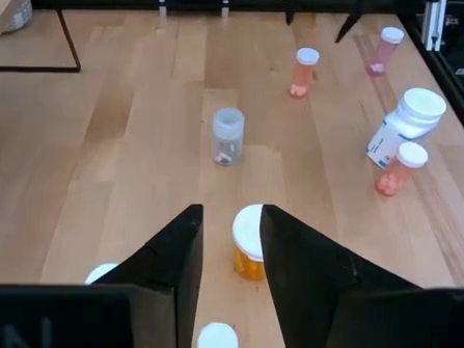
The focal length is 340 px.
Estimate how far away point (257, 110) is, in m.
0.441
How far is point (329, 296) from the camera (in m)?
0.060
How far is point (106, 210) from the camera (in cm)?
35.2
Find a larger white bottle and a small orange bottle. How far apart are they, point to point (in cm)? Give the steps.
Larger white bottle: at (414, 117), depth ≈ 32.5 cm
Small orange bottle: at (410, 159), depth ≈ 31.2 cm
Offset across the image ≈ 4.2 cm
Depth offset = 32.5 - 31.2 = 1.3 cm
Straight-line distance = √(offset across the image² + depth offset²) = √(4.2² + 1.3²) = 4.4 cm
